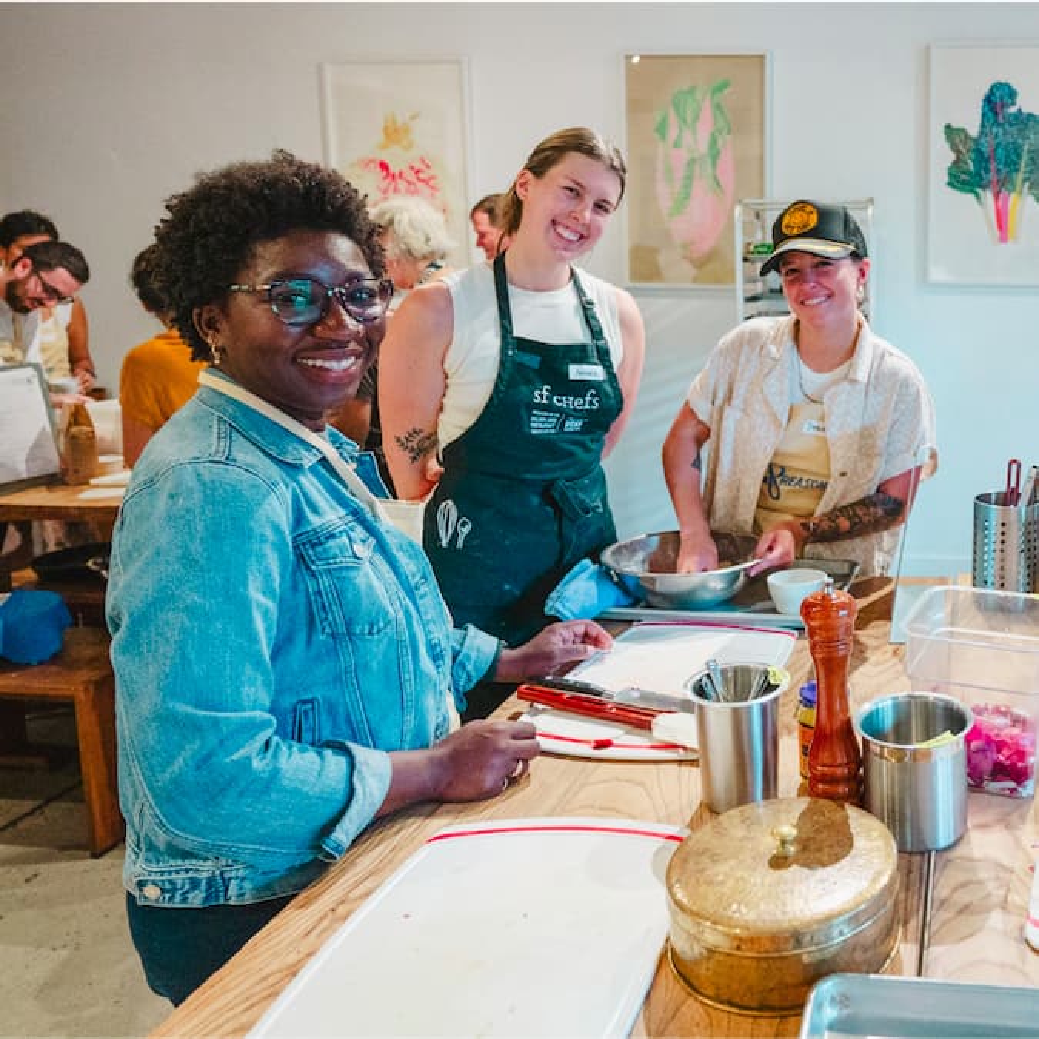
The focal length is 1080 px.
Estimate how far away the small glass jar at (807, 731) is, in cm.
122.3
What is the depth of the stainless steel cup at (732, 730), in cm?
116.1
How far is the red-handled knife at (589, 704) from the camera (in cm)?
147.0
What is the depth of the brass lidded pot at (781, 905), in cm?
87.4
